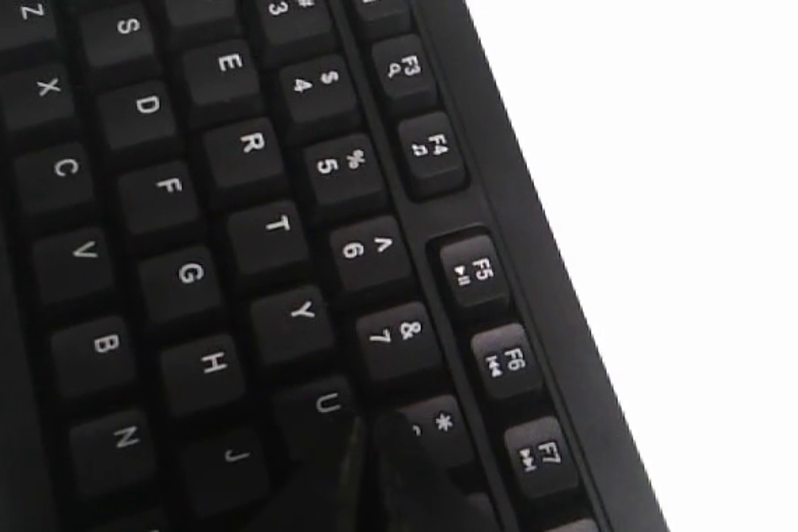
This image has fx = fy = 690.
Which side would I find the keyboard at (194, 210) on relative to my fingers, left or right?
(1) left
(2) right
1
Camera frame question: should the TCP go up or down to point at the keyboard at (194, 210)?
(1) down
(2) up
2
How far forward along the approach axis does the keyboard at (194, 210) sit relative to the gripper's fingertips?
(1) 9 centimeters
(2) 4 centimeters
2
